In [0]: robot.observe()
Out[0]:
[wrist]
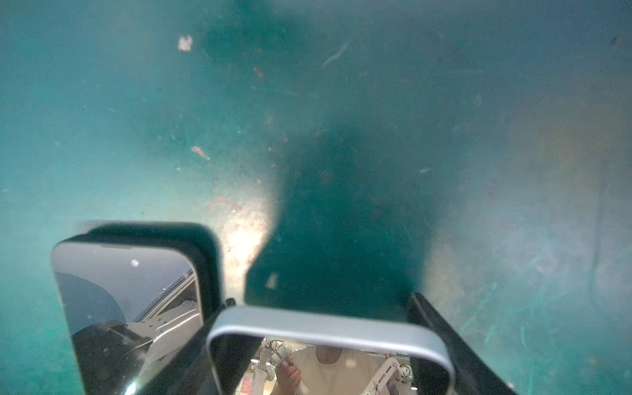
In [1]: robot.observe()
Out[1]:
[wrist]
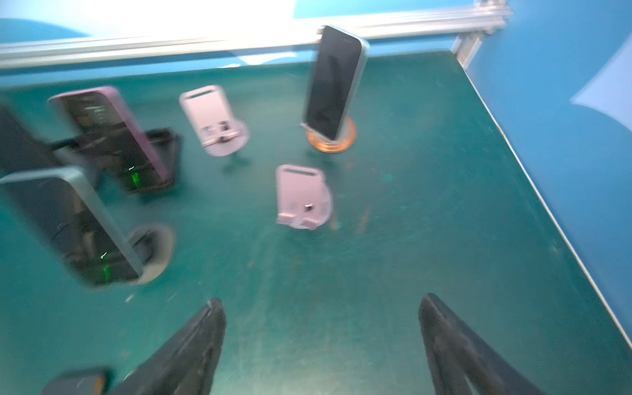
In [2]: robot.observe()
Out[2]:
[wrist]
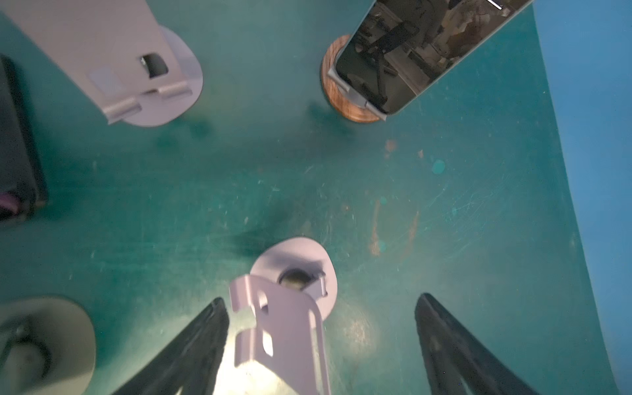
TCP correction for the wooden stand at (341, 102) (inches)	1.1 to the right, 2.1 up
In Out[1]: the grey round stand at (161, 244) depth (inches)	13.3
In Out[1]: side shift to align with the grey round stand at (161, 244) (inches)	9.2 to the left
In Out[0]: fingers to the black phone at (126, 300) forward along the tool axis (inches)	0.3
